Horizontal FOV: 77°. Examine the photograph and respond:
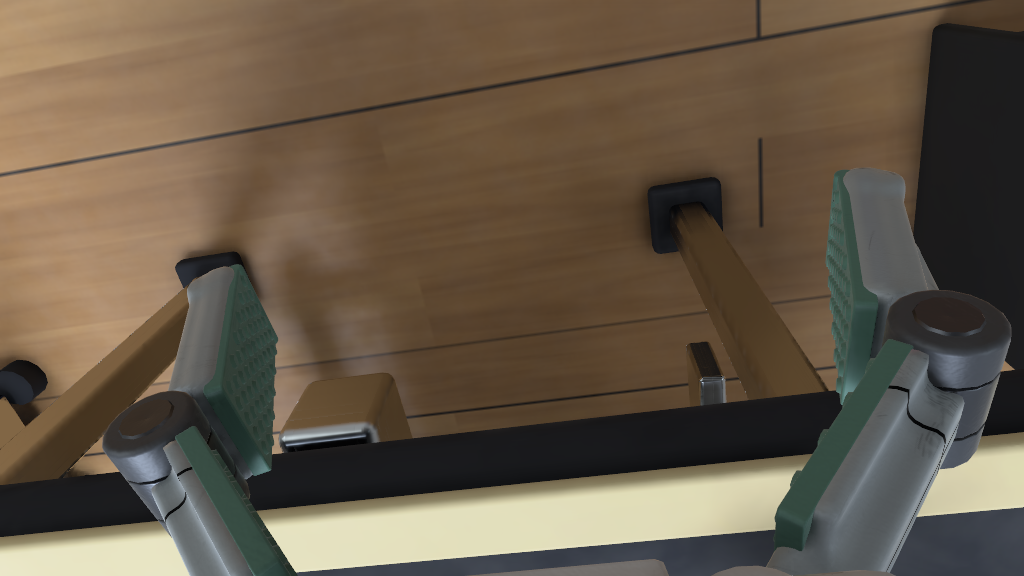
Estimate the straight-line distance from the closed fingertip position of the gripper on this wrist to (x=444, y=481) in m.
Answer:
0.129

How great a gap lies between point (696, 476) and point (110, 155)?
1001 mm

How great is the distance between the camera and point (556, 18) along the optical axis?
82.9 cm

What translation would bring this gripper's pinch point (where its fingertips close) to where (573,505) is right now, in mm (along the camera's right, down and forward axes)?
(17, 83, 68)

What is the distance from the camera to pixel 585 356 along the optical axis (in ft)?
3.446

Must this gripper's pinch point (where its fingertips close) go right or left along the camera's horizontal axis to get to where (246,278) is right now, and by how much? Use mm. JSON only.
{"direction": "left", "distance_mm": 70}

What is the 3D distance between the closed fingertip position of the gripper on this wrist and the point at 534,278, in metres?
0.836

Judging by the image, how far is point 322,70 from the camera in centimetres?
87.2

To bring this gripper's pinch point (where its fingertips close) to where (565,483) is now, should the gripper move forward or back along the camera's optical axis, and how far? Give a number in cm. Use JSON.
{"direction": "forward", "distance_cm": 6.9}

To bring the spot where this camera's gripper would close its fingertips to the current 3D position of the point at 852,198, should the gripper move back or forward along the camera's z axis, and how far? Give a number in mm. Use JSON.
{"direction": "back", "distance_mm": 27}

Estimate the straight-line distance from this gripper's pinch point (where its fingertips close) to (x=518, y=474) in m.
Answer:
0.120

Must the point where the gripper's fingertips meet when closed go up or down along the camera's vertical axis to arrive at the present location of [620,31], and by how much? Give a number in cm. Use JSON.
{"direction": "up", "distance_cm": 32.4}

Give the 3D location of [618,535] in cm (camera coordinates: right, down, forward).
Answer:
(3.8, 8.9, 23.2)

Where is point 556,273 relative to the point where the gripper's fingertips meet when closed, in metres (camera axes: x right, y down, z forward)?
(0.064, -0.016, 0.830)

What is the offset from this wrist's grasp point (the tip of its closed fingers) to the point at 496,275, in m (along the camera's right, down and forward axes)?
(-0.028, -0.013, 0.836)

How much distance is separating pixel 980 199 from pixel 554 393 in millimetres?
644

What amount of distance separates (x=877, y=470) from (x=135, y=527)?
26.0 centimetres

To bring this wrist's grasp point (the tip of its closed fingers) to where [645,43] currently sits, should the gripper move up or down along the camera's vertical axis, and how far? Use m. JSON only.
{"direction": "up", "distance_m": 0.310}

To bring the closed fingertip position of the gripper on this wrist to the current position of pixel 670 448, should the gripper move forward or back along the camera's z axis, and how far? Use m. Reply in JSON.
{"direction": "forward", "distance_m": 0.086}

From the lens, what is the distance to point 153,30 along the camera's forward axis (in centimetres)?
86.0
